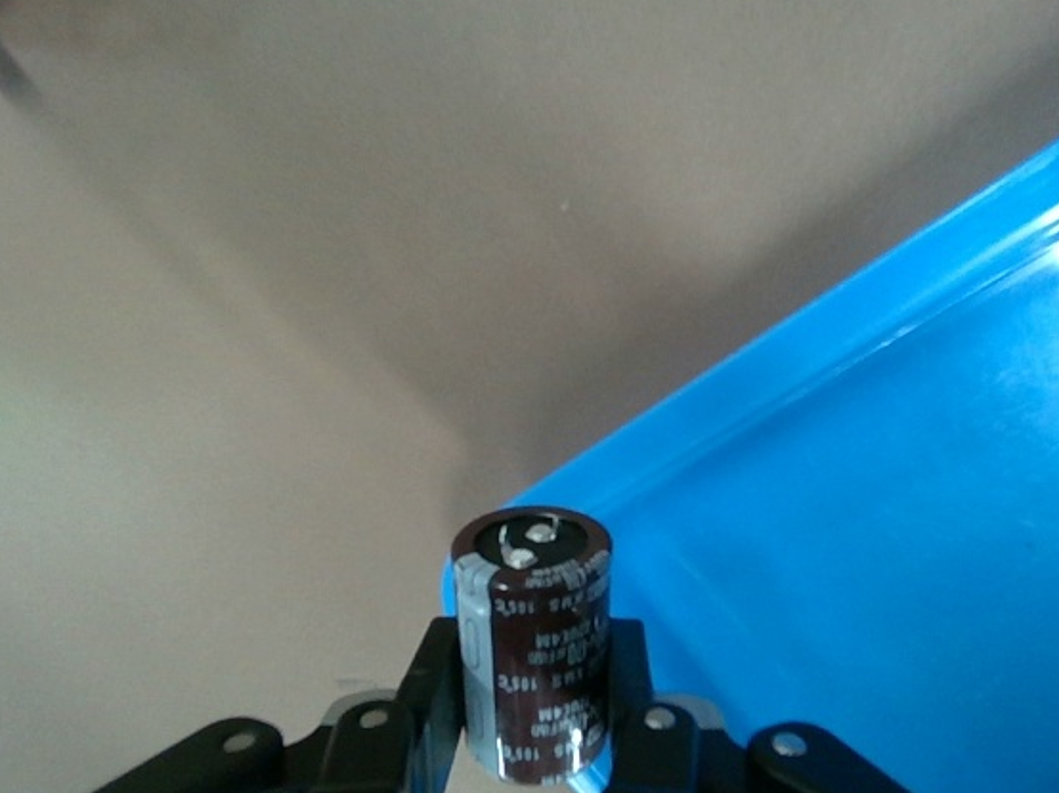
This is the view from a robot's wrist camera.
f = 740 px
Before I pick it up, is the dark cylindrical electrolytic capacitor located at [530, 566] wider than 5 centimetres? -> no
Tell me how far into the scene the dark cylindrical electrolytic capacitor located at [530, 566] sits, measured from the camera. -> ~13.1 centimetres
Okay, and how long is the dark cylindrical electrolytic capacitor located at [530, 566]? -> ~5.1 centimetres
